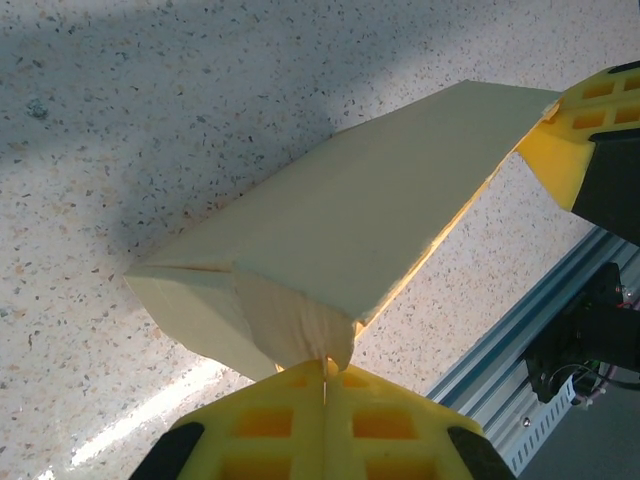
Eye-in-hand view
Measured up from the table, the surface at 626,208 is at one hundred fifty-three millimetres.
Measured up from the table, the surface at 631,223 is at one hundred fifty-three millimetres.
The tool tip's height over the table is one hundred thirty-nine millimetres.
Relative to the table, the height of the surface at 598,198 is one hundred forty-six millimetres.
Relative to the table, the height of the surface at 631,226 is one hundred fifty-two millimetres.
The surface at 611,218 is one hundred forty-seven millimetres above the table.
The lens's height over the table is two hundred fifteen millimetres.
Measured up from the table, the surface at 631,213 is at one hundred fifty-four millimetres.
